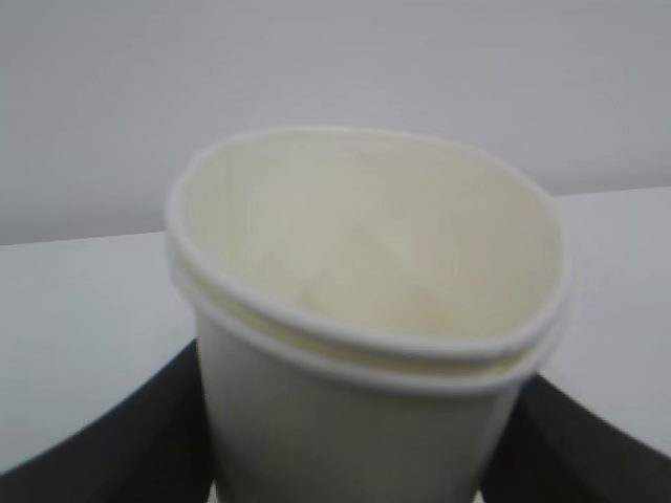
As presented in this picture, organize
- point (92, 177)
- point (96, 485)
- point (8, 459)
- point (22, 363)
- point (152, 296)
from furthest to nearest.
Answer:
point (92, 177)
point (152, 296)
point (22, 363)
point (8, 459)
point (96, 485)

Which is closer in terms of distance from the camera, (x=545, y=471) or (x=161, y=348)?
(x=545, y=471)

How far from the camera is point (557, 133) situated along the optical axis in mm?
320

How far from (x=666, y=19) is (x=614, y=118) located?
6.0 centimetres

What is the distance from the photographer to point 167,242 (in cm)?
24.5

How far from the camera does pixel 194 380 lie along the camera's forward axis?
90mm

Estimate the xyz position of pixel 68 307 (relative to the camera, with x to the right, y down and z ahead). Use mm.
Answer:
(-100, 28, 195)

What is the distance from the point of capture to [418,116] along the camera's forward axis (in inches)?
11.51

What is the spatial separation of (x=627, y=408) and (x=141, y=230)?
0.238m

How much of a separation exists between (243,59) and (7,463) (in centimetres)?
19.3

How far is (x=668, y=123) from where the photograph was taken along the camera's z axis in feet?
1.102

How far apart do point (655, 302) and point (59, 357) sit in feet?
0.733

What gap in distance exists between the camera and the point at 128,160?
265 millimetres

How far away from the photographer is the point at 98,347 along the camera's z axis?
0.175 meters

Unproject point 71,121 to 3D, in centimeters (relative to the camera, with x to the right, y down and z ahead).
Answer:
(-12.7, -5.4, 25.0)

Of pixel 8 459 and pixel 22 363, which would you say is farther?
pixel 22 363

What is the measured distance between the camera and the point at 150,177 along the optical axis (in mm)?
272

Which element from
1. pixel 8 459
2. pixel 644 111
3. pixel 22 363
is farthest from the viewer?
pixel 644 111

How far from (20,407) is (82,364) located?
0.070 ft

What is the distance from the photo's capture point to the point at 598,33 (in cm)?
29.3

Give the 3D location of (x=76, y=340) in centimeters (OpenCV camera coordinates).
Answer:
(-8.9, 3.6, 17.8)

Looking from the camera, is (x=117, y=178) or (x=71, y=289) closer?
(x=71, y=289)

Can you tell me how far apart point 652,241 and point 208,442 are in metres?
0.246
